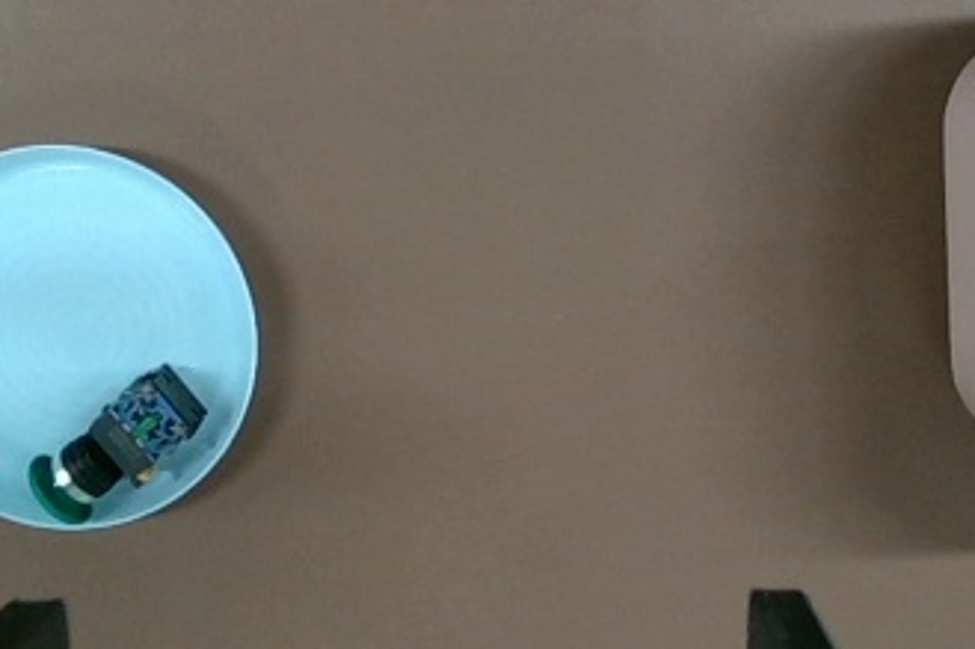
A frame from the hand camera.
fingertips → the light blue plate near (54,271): 43 cm
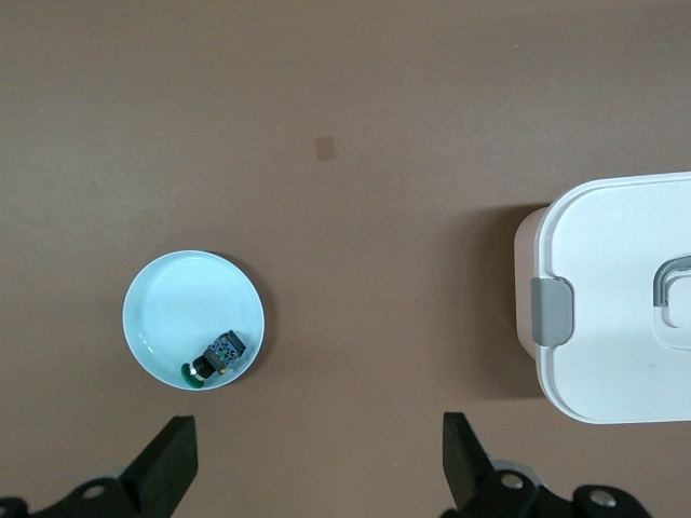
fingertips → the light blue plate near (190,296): 43 cm
